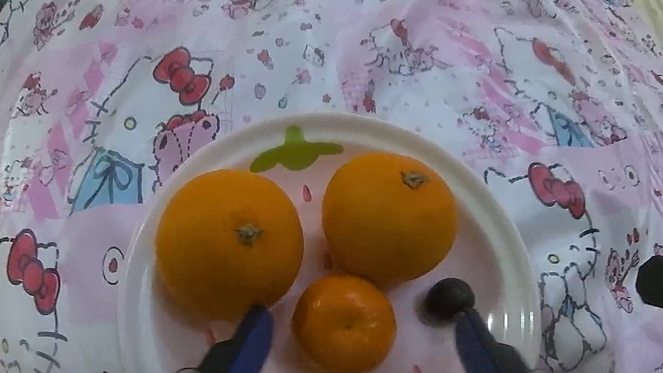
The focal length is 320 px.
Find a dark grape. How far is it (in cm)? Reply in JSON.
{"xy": [448, 300], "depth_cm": 15.3}
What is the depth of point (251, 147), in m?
0.160
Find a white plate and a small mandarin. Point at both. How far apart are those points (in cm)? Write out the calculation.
White plate: at (513, 255), depth ≈ 15.9 cm
Small mandarin: at (343, 324), depth ≈ 12.0 cm
Gap across the image ≈ 9.0 cm
Depth gap = 15.9 − 12.0 = 3.9 cm
Straight-line distance = √(gap across the image² + depth gap²) = √(9.0² + 3.9²) = 9.8 cm
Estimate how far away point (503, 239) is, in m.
0.163
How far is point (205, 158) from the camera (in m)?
0.147
